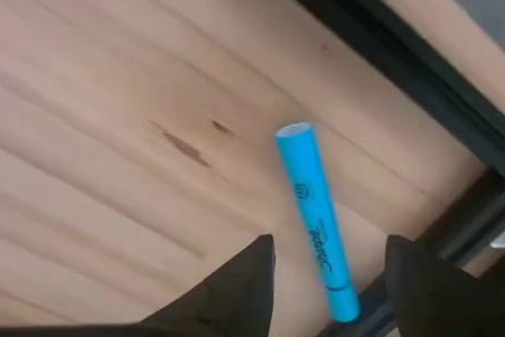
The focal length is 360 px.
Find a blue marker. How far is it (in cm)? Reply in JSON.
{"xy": [295, 138], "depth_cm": 15.9}
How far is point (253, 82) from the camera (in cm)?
16.1
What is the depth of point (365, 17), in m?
0.14
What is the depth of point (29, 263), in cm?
19.8
